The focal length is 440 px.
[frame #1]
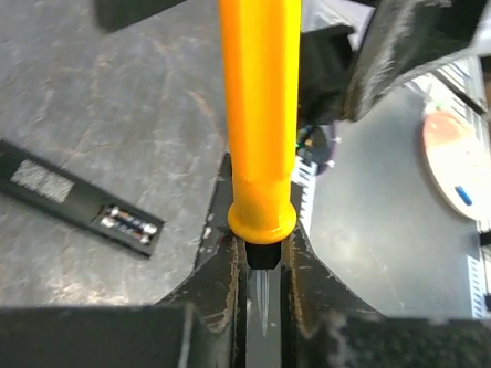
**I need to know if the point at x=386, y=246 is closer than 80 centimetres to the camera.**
yes

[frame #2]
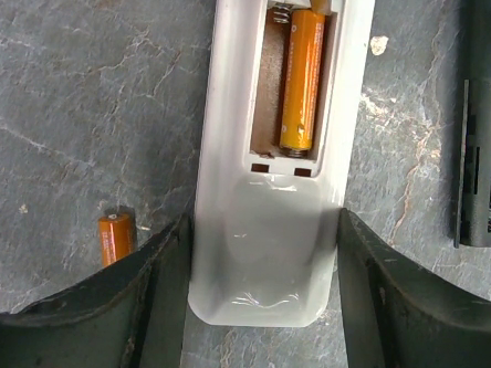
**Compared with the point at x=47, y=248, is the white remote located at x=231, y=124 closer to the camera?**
yes

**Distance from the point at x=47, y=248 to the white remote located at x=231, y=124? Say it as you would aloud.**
eight centimetres

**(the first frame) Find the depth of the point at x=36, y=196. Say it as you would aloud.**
thirty-five centimetres

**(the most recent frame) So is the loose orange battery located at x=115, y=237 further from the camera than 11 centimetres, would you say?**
yes

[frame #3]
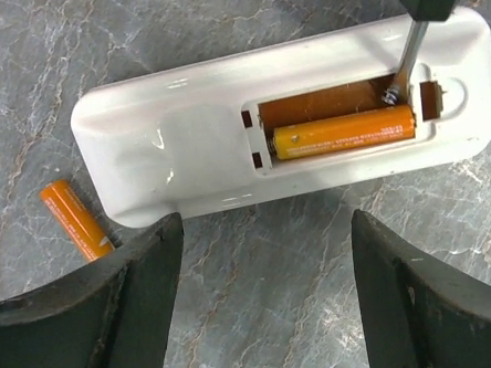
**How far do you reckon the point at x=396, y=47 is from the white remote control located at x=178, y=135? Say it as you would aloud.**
seven centimetres

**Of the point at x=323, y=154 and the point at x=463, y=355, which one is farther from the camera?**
the point at x=323, y=154

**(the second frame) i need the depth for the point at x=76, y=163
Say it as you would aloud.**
fifteen centimetres

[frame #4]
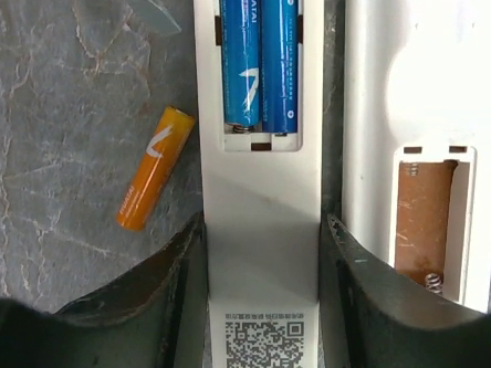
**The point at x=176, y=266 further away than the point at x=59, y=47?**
no

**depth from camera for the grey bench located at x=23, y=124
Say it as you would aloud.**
fifteen centimetres

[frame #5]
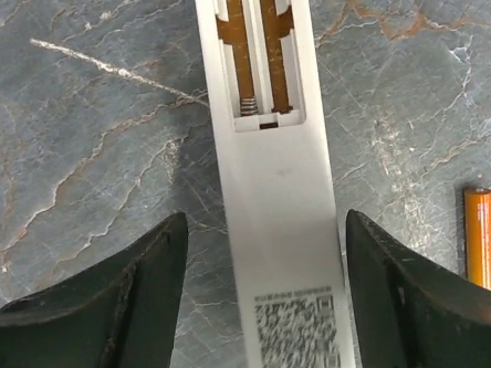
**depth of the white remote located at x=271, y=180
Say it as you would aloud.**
fourteen centimetres

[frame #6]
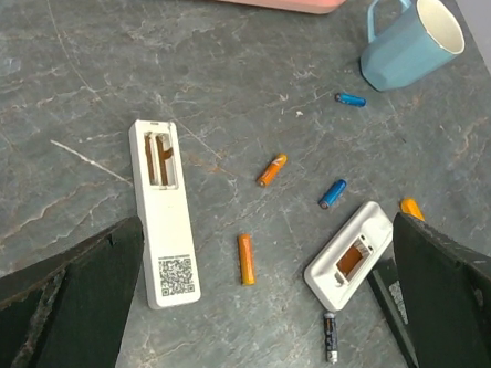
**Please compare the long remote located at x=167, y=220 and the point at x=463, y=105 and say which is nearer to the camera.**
the long remote located at x=167, y=220

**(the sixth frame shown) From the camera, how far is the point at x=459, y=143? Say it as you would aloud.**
sixty-three centimetres

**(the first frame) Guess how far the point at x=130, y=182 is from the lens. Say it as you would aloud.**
forty-one centimetres

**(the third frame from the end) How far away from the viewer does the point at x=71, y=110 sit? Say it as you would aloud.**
fifteen centimetres

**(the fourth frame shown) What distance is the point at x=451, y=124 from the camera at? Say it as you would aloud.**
twelve centimetres

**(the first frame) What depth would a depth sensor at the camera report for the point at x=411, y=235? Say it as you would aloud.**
sixty-three centimetres

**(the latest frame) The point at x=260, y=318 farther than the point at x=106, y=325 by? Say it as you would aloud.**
twenty-five centimetres

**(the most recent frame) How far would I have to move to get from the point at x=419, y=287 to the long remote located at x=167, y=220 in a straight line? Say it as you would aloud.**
twenty-four centimetres

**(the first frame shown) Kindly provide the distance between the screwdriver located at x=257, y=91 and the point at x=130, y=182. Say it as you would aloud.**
thirty-four centimetres

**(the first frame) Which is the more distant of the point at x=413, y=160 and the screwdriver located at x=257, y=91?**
the point at x=413, y=160

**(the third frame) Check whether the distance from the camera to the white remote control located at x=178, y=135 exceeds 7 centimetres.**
yes

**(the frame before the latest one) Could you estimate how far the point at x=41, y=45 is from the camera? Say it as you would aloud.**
sixteen centimetres

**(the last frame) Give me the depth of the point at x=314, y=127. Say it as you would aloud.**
forty-eight centimetres

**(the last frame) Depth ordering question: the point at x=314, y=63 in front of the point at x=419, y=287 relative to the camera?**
no

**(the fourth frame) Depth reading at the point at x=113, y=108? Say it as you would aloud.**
fifteen centimetres

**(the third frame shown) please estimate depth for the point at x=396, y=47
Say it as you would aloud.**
twelve centimetres

